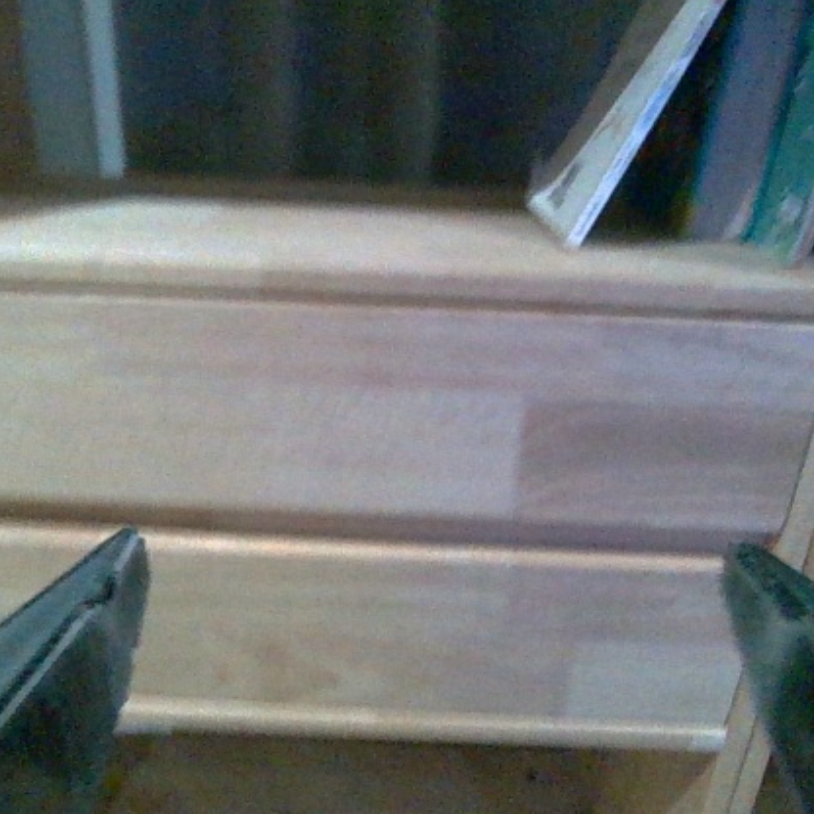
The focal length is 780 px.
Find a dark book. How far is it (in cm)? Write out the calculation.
Position in the image: (756, 75)
Opposite edges: (721, 66), (785, 84)
Size in the image = √((785 − 721)² + (84 − 66)²) = 66 px
Actual size ≈ 3.7 cm
Depth = focal length × actual size / size in the image = 780 × 3.7 / 66 = 43.7 cm
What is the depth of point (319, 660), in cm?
51.4
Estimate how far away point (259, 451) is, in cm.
45.2
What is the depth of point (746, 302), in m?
0.408
